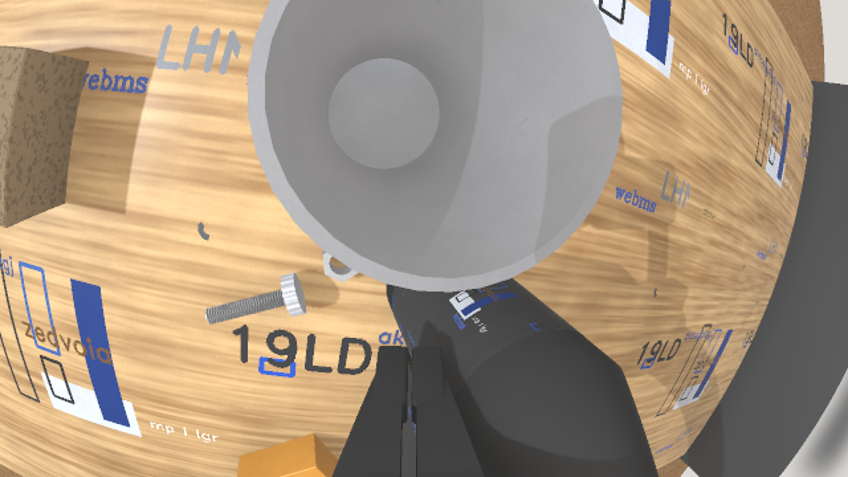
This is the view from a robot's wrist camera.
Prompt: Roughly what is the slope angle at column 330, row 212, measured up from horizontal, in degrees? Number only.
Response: 83

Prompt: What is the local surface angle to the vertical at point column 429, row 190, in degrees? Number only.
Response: 7

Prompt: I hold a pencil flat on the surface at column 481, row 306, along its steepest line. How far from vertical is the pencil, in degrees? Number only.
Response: 0

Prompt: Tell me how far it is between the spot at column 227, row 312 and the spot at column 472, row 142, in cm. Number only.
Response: 12.6

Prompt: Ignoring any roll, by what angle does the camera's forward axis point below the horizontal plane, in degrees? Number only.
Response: 67

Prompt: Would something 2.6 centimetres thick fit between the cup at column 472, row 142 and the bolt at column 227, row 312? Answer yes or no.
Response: Yes.

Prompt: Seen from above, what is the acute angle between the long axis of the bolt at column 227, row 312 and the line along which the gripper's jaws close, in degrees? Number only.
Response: 12

